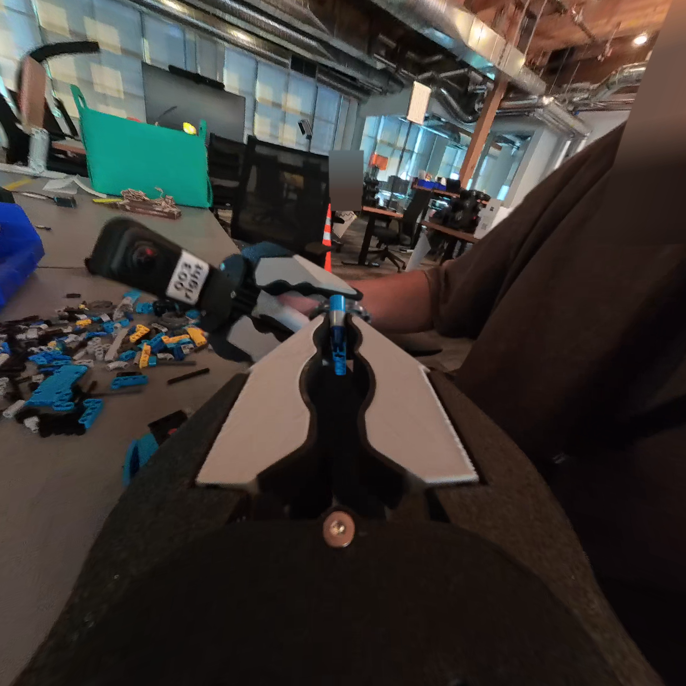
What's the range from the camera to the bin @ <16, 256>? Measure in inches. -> 16.1 inches or so.
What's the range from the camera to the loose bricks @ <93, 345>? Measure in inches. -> 13.7 inches or so.
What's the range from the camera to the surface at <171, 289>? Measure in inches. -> 9.2 inches or so.
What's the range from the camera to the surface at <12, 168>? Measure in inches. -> 44.6 inches or so.
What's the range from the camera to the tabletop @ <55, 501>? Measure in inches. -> 8.3 inches or so.
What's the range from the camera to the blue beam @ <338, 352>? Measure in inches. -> 5.5 inches or so.
